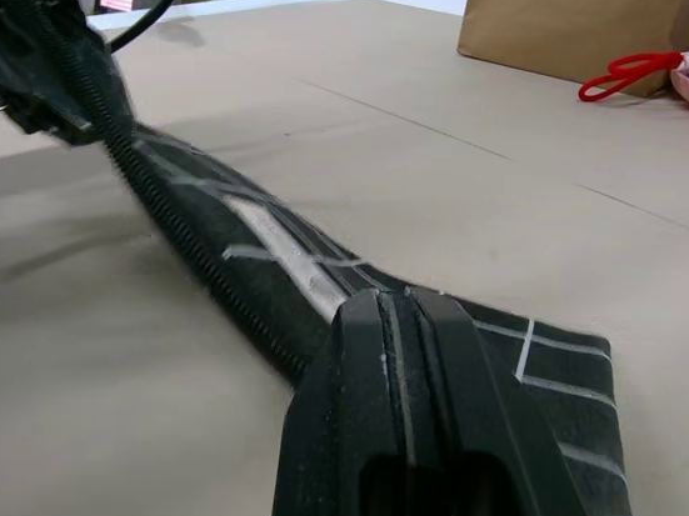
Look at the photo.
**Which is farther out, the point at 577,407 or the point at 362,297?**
The point at 577,407

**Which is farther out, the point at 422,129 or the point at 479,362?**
The point at 422,129

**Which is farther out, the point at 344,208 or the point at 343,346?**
The point at 344,208

